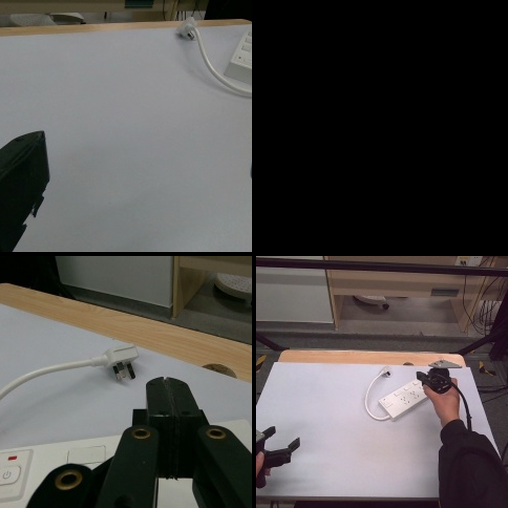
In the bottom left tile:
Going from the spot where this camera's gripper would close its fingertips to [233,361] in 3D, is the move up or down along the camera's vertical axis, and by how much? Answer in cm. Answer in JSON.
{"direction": "up", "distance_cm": 3.7}

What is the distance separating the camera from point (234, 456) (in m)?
0.058

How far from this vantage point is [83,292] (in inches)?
69.16

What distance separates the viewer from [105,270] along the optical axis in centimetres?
153.5

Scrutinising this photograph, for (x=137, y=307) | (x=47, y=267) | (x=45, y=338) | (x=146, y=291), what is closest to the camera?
(x=45, y=338)

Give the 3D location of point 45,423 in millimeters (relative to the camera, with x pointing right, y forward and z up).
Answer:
(-81, 238, -42)

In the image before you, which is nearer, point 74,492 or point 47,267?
point 74,492

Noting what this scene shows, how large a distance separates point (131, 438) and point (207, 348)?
0.952 feet

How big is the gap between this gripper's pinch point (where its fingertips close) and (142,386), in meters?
0.147

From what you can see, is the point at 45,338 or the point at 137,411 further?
the point at 45,338

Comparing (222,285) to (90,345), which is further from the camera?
(222,285)

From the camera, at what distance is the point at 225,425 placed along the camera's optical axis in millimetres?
185

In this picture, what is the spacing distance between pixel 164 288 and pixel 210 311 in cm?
39.1

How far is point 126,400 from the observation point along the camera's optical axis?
247 millimetres

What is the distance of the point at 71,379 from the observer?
280mm

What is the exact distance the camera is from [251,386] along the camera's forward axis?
0.240 metres

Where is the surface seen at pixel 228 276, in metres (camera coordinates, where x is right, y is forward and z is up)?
(0.759, 1.623, 0.782)

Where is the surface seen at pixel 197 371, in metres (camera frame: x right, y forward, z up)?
(0.086, 0.265, 0.012)

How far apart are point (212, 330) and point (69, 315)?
3.822ft

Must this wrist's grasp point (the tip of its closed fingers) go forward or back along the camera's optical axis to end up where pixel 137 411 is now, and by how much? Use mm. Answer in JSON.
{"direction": "back", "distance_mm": 20}

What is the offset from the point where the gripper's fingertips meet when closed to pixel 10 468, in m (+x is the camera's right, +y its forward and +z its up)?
(-0.106, 0.069, -0.057)

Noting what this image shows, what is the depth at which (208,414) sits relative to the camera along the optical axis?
22.2cm

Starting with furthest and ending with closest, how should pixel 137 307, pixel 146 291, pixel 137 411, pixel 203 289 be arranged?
pixel 203 289 → pixel 137 307 → pixel 146 291 → pixel 137 411

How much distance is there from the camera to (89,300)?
174.6 centimetres

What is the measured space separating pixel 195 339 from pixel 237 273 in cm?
107.9

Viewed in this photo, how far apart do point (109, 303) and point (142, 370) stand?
4.912 ft

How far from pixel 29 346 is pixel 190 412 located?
1.012 feet
